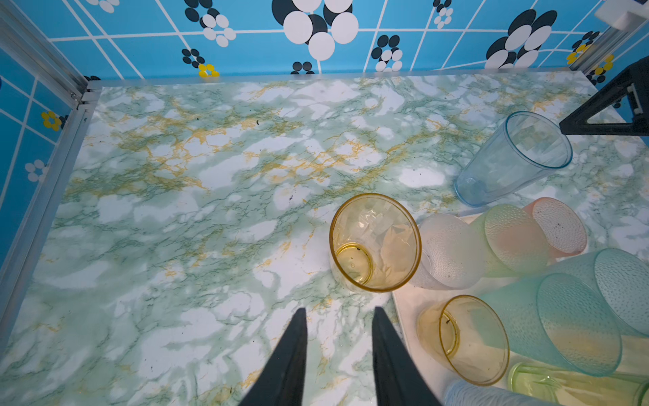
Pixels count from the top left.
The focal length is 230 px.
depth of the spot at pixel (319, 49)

The spot at pixel (319, 49) sits about 48.1 centimeters away.

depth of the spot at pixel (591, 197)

The spot at pixel (591, 197) sits about 42.5 centimeters away.

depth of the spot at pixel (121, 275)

The spot at pixel (121, 275) sits about 29.0 centimeters away.

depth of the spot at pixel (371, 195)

The spot at pixel (371, 195) sits about 21.8 centimeters away.

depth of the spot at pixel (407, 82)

The spot at pixel (407, 82) sits about 51.0 centimeters away.

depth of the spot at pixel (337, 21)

The spot at pixel (337, 21) sits about 44.1 centimeters away.

